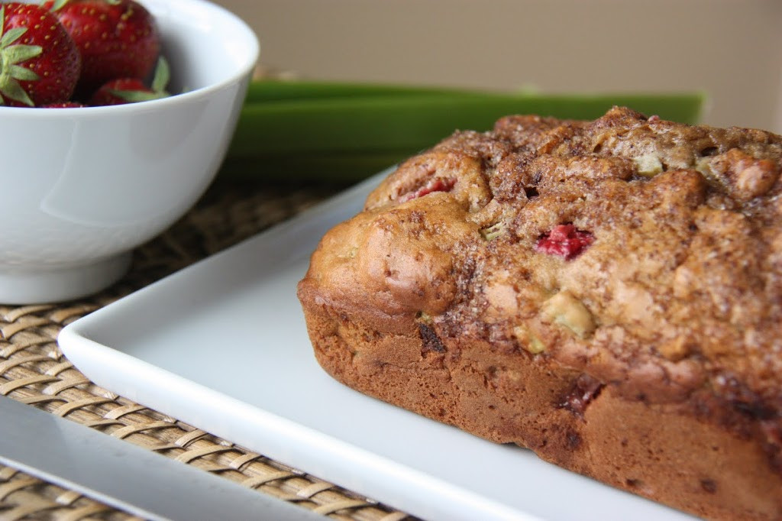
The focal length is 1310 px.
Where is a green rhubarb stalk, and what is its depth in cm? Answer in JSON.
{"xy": [412, 121], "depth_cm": 63.1}
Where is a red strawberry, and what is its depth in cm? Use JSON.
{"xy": [133, 88], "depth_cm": 51.8}
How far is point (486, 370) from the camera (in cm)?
43.7
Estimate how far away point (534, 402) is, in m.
0.433
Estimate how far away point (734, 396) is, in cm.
39.7
